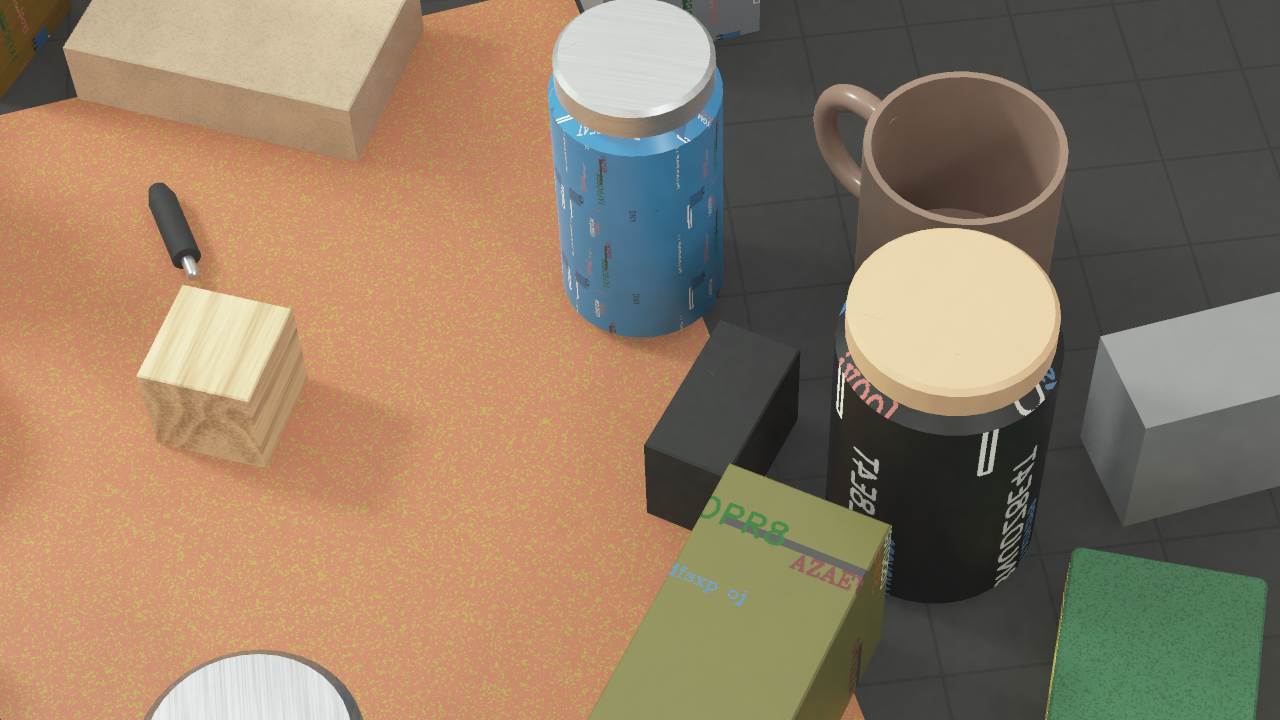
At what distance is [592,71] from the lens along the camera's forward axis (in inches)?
36.28

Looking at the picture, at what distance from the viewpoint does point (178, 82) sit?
107.3cm

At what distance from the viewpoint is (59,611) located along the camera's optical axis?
95.0 centimetres

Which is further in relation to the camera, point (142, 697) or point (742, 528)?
point (142, 697)

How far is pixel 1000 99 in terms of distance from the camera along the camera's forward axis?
0.992 metres

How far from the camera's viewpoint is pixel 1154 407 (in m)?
0.914

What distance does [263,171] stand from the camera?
1078 mm

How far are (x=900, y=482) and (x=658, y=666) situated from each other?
111 mm

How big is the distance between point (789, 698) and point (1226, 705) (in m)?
0.164

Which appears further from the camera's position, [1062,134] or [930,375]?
[1062,134]

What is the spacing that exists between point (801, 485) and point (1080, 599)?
124 millimetres

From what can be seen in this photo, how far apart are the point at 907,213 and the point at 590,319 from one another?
14.3cm

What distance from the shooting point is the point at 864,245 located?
0.996 m

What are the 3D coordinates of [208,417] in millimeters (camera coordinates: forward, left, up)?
(967, 166, -22)

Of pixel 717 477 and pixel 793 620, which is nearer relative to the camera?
pixel 793 620

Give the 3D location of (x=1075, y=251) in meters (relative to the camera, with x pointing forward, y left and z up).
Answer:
(1.041, -0.180, 0.045)

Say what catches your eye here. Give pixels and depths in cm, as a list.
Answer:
- jar [638,166]: 92.8 cm
- plug [174,229]: 104.4 cm

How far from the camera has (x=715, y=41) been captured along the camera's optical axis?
3.668ft
